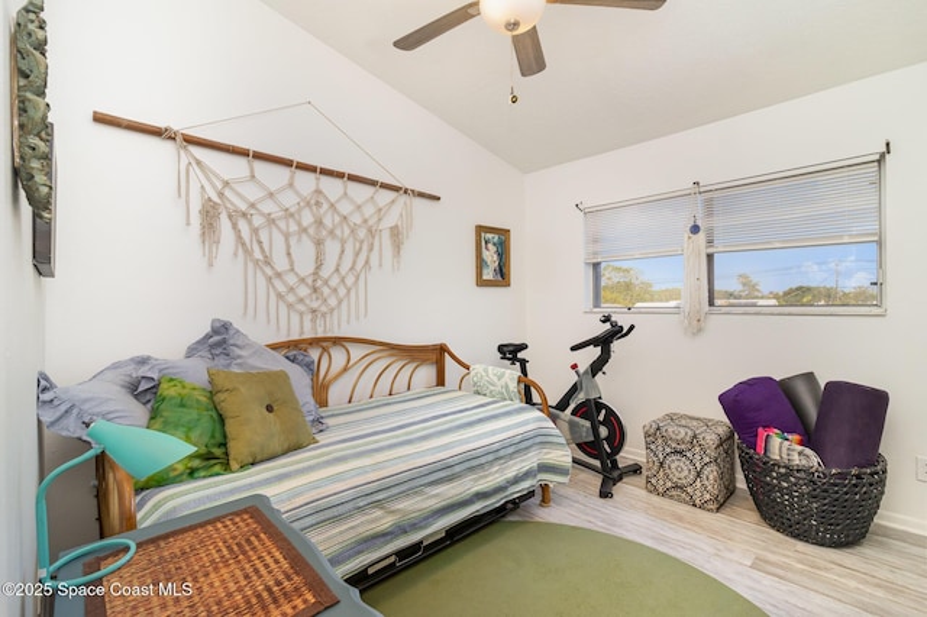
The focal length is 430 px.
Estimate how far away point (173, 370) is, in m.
1.854
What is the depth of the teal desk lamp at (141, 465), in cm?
71.8
